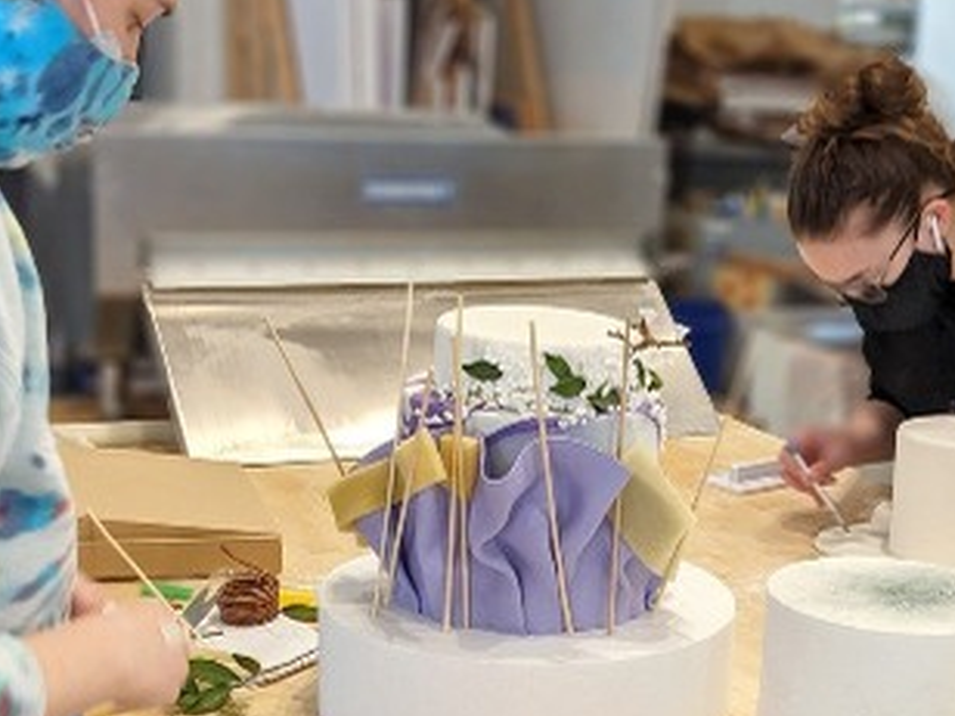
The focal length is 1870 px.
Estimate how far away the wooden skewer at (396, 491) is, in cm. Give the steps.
Endpoints: (415, 285), (386, 605)
Physical size ≈ 21.4 cm
Size in pixels = √((415 − 386)² + (605 − 285)²) = 321 px
Depth = focal length × physical size / size in pixels = 1870 × 21.4 / 321 = 124.7 cm
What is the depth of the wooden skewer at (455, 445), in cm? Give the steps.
Endpoints: (453, 305), (462, 627)
Physical size ≈ 21.2 cm
Size in pixels = √((462 − 453)² + (627 − 305)²) = 322 px
Depth = focal length × physical size / size in pixels = 1870 × 21.2 / 322 = 123.1 cm
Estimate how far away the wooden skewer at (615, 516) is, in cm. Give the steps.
Endpoints: (626, 325), (613, 631)
Physical size ≈ 20.8 cm
Size in pixels = √((626 − 613)² + (631 − 325)²) = 306 px
Depth = focal length × physical size / size in pixels = 1870 × 20.8 / 306 = 127.1 cm
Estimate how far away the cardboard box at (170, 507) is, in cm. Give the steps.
Endpoints: (73, 507), (270, 507)
Physical size ≈ 15.5 cm
Size in pixels = 270 − 73 = 197 px
Depth = focal length × physical size / size in pixels = 1870 × 15.5 / 197 = 147.1 cm
